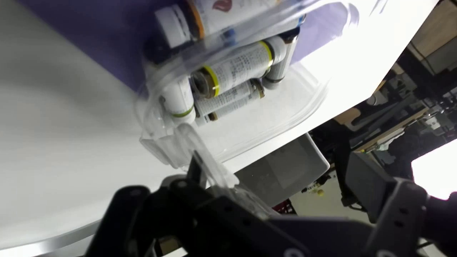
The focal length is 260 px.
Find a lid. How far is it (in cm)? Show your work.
Pixel: (275, 40)
Edge pixels: (273, 36), (280, 60)
Span in the image = sqrt((280 - 273)**2 + (60 - 36)**2) = 25 px
True span ~ 1.9 cm
Depth = focal length * true span / span in the image = 260 * 1.9 / 25 = 19.8 cm
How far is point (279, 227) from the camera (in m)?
0.091
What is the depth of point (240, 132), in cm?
39.9
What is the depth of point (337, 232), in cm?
9.0
